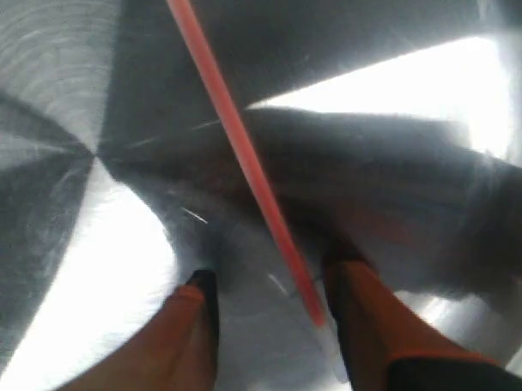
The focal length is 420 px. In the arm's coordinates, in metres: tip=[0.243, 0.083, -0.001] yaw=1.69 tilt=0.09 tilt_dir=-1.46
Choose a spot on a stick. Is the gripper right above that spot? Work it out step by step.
Stick: at (245, 163)
Where the gripper would land: (279, 301)
Offset right in the image ≈ -0.009 m
Offset up in the image ≈ 0.039 m
Image right, in the arm's axes = (cos(yaw), sin(yaw)) = (cos(1.69), sin(1.69)) = (-0.119, 0.993)
Image up, in the arm's axes = (-sin(yaw), cos(yaw)) = (-0.993, -0.119)
Move = offset right × image right + offset up × image up = -0.009 × (-0.119, 0.993) + 0.039 × (-0.993, -0.119) = (-0.038, -0.014) m
Goal = tip + move = (0.243, 0.083) + (-0.038, -0.014) = (0.205, 0.069) m
Length of the move = √((-0.038)² + (-0.014)²) = 0.040 m
Lined up (within 0.02 m)? 0.040 ≥ 0.02, so no
